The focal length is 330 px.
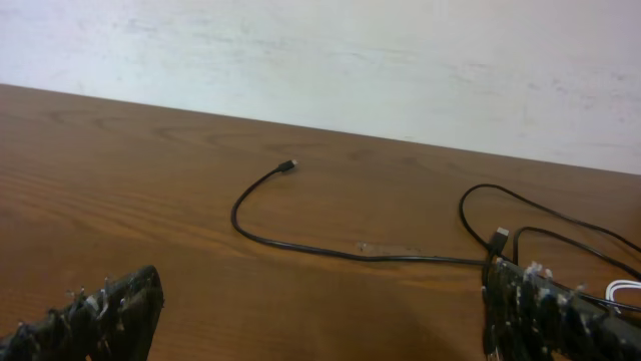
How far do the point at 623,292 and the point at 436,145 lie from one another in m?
0.336

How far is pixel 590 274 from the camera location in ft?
1.150

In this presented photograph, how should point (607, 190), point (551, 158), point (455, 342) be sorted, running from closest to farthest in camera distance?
point (455, 342), point (607, 190), point (551, 158)

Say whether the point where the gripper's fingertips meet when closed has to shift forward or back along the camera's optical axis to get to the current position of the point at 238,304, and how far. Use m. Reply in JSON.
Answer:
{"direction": "forward", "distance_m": 0.186}

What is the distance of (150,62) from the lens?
58.4cm

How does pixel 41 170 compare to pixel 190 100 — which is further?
pixel 190 100

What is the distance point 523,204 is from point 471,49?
0.823 ft

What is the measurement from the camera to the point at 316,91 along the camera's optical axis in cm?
57.4

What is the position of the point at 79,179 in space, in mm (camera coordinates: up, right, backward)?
(-1, -304, -412)

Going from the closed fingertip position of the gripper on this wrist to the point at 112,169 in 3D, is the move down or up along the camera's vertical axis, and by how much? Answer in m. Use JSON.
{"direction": "up", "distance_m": 0.047}

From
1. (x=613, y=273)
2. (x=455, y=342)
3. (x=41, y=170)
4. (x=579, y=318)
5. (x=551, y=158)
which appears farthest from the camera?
(x=551, y=158)

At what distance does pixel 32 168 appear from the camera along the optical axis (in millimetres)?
422

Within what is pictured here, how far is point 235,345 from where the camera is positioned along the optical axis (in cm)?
24.9

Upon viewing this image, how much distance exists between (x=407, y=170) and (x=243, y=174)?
25.1 centimetres

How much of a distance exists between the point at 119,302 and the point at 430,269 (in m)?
0.315

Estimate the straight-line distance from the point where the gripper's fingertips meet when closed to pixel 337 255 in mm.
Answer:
250

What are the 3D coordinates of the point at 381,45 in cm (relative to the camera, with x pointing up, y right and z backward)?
(21.5, 10.2, -52.2)

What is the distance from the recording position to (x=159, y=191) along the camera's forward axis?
40.7 centimetres

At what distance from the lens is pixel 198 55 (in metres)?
0.566

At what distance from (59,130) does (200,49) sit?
0.262 meters

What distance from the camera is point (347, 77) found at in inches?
21.84

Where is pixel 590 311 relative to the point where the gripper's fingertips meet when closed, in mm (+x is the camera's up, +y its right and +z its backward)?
(8, 55, 30)

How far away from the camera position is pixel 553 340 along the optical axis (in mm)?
70

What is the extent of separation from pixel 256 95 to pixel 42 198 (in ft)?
1.144

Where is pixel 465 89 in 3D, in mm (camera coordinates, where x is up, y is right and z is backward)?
(150, 248, -543)

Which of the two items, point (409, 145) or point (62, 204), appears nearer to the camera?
point (62, 204)

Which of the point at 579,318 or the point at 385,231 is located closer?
the point at 579,318
